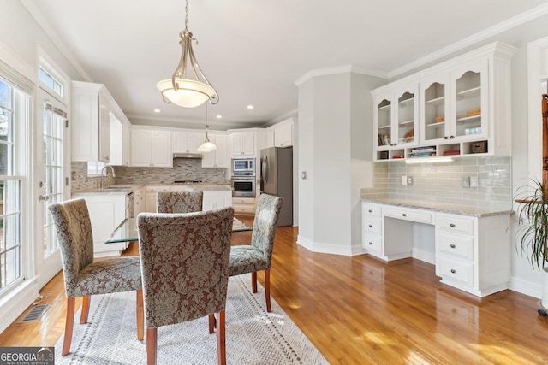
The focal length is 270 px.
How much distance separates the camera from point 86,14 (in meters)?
2.47

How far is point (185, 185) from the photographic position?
6.49 metres

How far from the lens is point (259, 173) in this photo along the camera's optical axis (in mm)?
6773

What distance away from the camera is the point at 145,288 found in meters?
1.34

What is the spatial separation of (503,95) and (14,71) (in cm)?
422

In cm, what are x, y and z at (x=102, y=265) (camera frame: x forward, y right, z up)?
(191, -122, -59)

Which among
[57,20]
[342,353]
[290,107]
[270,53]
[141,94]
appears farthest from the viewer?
[290,107]

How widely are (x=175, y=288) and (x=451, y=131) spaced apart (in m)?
3.00

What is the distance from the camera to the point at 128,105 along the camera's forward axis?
5613 millimetres

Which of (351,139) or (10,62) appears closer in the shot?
(10,62)

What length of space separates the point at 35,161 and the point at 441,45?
4.37 metres

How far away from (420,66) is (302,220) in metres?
2.66

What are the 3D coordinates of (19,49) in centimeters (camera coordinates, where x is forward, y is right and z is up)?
(219, -207, 108)

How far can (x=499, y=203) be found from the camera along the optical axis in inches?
106

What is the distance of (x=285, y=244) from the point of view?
14.3 ft

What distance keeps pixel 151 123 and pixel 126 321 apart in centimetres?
571

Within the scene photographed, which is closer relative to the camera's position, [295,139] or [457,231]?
[457,231]

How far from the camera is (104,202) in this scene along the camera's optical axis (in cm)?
364

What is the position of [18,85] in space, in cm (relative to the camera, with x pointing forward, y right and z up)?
(212, -201, 77)

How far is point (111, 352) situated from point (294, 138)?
466cm

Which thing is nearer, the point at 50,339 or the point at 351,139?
the point at 50,339

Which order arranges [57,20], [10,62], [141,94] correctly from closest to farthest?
[10,62] < [57,20] < [141,94]

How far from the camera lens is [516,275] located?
2.59m
